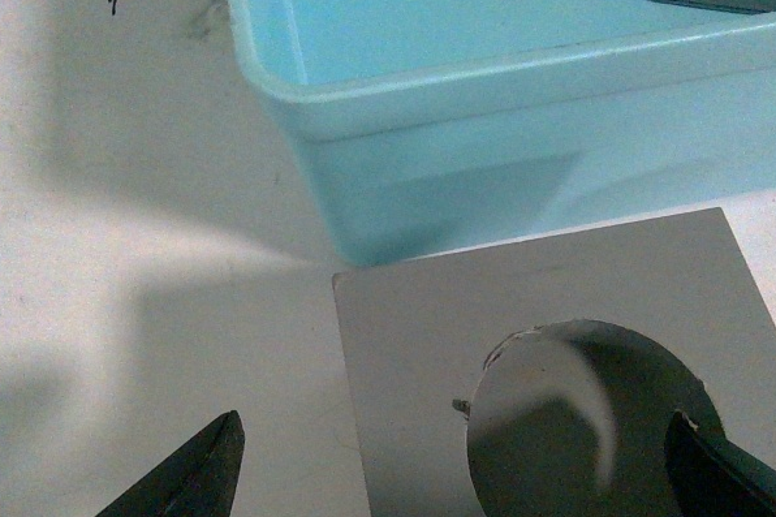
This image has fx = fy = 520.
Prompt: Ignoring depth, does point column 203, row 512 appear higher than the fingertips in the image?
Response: No.

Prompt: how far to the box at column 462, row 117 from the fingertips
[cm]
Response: About 6 centimetres straight-line.

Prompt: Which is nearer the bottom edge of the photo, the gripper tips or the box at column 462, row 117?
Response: The gripper tips are nearer the bottom of the photo than the box at column 462, row 117.

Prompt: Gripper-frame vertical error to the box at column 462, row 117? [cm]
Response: Move 5 centimetres up.

